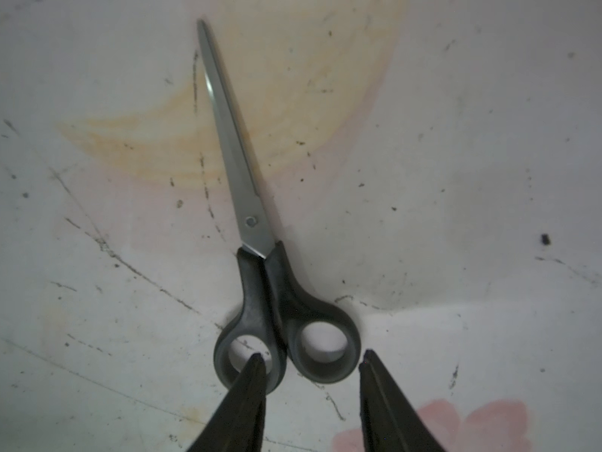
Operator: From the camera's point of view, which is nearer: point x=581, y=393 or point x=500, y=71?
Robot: point x=500, y=71
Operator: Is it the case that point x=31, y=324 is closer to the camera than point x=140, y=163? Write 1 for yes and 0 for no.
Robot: 0
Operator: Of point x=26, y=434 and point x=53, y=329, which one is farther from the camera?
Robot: point x=26, y=434
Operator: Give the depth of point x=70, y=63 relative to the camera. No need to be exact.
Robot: 0.09 meters
